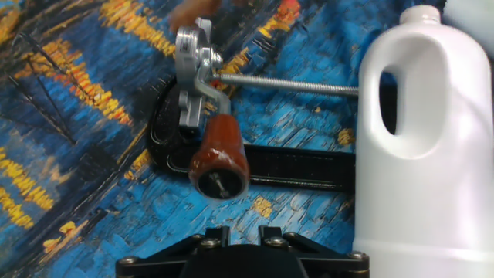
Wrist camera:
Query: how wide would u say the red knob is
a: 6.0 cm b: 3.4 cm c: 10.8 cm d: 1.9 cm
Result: b
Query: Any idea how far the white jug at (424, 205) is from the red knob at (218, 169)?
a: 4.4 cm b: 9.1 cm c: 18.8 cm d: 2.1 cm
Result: c
